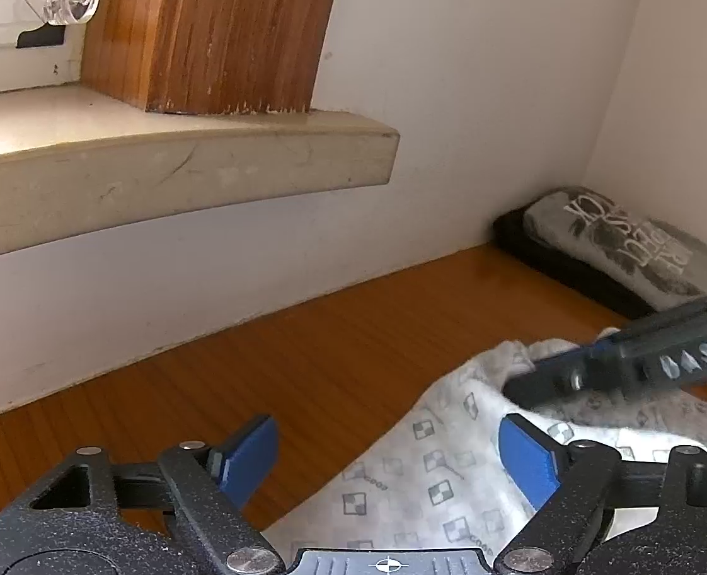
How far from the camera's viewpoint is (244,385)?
208 millimetres

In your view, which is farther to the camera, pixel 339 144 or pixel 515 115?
pixel 515 115

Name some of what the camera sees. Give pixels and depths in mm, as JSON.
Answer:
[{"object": "rumpled shirt", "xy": [442, 488], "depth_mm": 162}, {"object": "counter", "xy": [252, 369], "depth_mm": 219}]

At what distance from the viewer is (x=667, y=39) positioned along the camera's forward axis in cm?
50.8

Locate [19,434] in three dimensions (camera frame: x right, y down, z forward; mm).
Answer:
(-135, 56, 147)

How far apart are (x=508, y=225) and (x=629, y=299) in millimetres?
138

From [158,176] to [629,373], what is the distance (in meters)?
0.174

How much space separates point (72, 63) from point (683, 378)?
1.001 feet

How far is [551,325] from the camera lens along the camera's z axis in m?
0.333

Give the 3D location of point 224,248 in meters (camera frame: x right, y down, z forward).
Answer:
(-0.061, -0.019, 0.214)

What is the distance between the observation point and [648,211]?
0.599m

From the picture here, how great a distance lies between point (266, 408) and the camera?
19.8cm

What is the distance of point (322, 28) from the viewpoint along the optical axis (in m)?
0.177

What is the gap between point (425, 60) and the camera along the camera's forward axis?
256mm

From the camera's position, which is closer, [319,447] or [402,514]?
[402,514]

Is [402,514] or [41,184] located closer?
[41,184]

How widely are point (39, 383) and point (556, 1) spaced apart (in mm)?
462

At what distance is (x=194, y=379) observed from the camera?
20.4 centimetres
